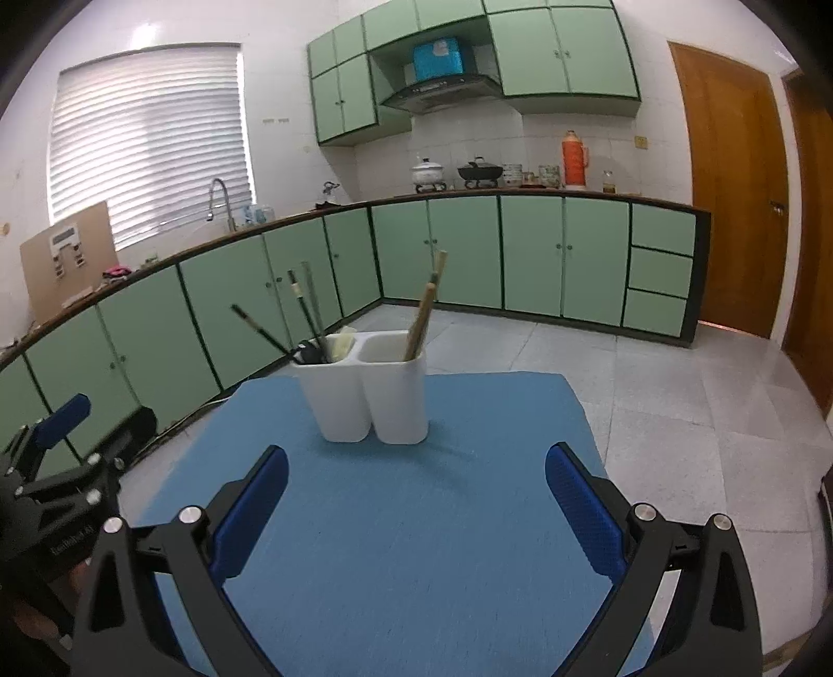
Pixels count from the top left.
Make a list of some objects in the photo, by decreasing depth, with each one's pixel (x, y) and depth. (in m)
white pot: [427, 172], 1.891 m
black range hood: [438, 92], 1.494 m
orange thermos: [576, 155], 1.262 m
glass jar: [608, 185], 1.261 m

